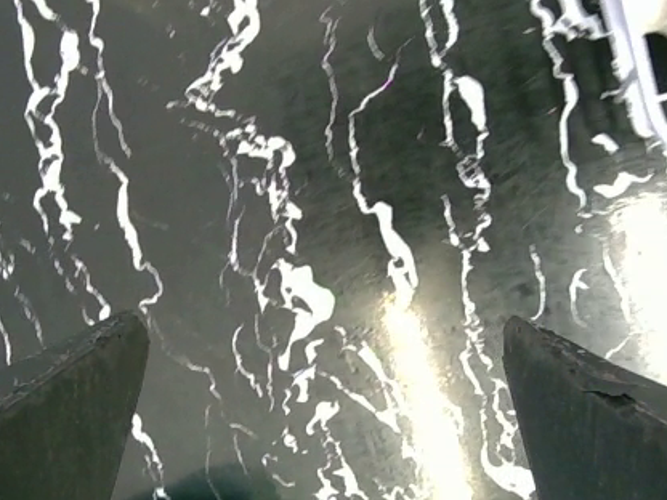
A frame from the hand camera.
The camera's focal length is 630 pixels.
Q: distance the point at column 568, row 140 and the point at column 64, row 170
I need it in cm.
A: approx. 27.3 cm
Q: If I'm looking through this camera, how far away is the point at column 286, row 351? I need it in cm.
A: approx. 33.6 cm
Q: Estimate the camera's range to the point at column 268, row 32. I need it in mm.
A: approx. 323 mm
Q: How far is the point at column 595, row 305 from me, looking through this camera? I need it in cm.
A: approx. 29.6 cm
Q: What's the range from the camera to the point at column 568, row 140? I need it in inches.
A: approx. 11.5 in
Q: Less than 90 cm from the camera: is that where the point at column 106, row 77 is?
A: yes
